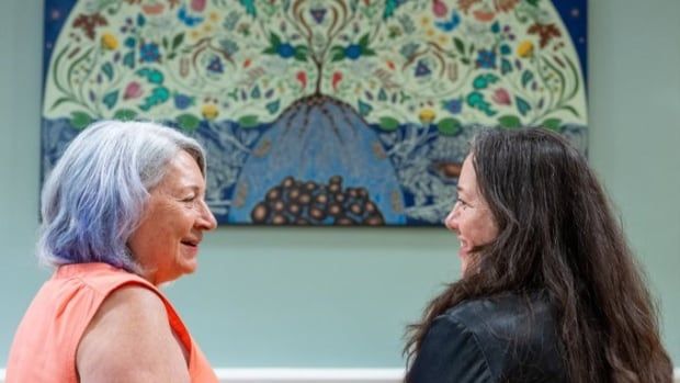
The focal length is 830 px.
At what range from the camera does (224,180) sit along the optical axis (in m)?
2.34

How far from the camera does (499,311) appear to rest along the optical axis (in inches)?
44.0

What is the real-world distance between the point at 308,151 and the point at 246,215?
253mm

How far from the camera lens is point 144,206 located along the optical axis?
1232mm

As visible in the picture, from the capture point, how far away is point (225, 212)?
233 centimetres

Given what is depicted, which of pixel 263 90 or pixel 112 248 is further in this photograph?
pixel 263 90

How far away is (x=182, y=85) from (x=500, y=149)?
1363mm

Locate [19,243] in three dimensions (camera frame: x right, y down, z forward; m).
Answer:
(-0.91, 0.15, 2.35)

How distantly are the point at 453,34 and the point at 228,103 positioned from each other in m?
0.68

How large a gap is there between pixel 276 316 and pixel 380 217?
41cm

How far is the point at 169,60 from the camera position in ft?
7.78

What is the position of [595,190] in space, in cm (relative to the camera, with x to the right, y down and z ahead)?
(37, 0, 121)

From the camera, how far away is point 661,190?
2.44 m

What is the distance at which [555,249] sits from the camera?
1.17 metres

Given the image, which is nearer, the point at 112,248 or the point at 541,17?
the point at 112,248

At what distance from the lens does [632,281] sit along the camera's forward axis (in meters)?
1.22

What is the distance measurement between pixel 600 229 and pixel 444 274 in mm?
1222

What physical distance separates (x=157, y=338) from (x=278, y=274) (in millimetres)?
1274

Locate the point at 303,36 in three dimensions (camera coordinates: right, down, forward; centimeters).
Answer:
(-11, -44, 238)

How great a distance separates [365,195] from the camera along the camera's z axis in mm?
2352

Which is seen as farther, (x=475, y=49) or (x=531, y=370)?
(x=475, y=49)
